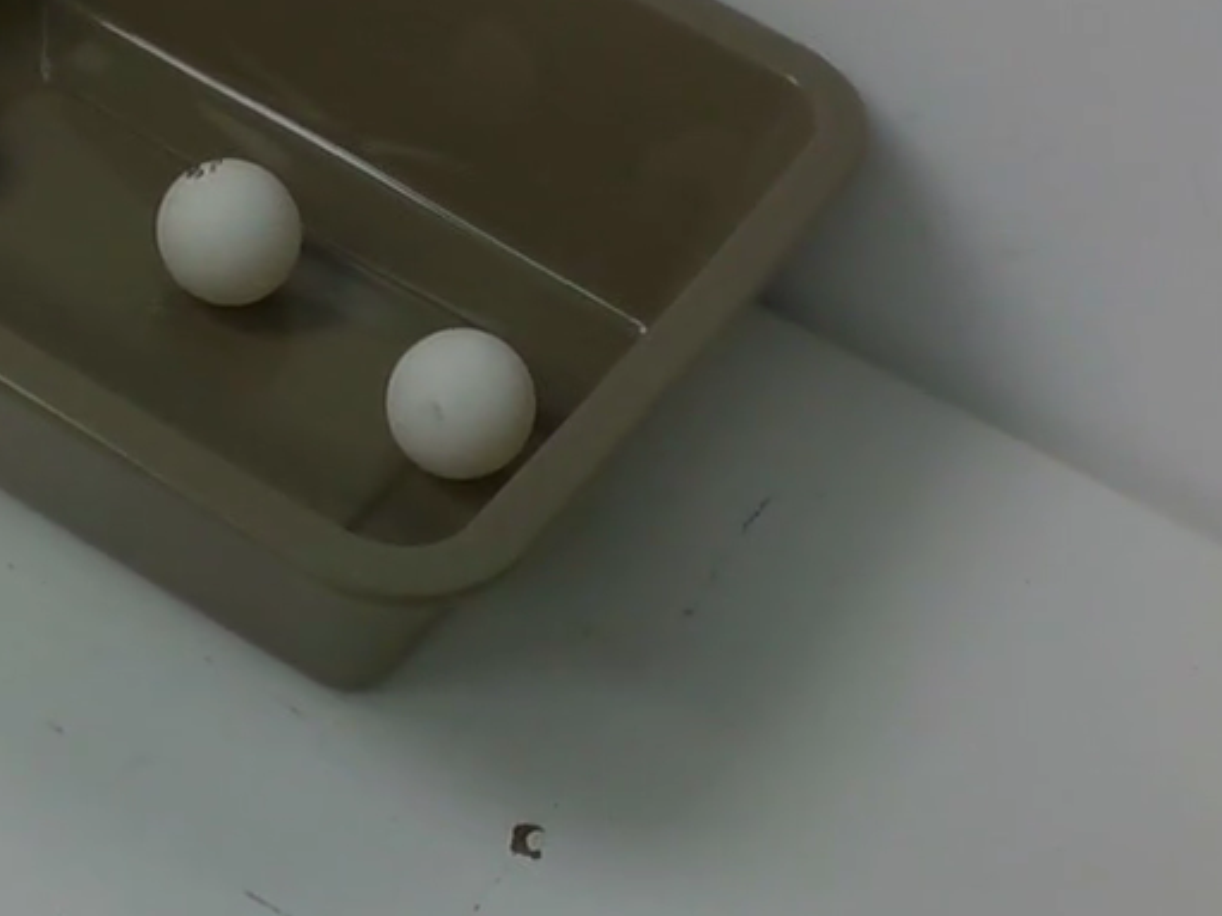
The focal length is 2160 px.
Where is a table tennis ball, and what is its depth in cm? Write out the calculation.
Position in the image: (233, 216)
Opposite edges: (177, 181), (280, 284)
Span in pixels = √((280 − 177)² + (284 − 181)²) = 146 px
Actual span ≈ 3.9 cm
Depth = focal length × actual span / span in pixels = 2160 × 3.9 / 146 = 57.7 cm
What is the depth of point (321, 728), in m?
0.542
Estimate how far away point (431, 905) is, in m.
0.515
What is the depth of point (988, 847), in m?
0.545
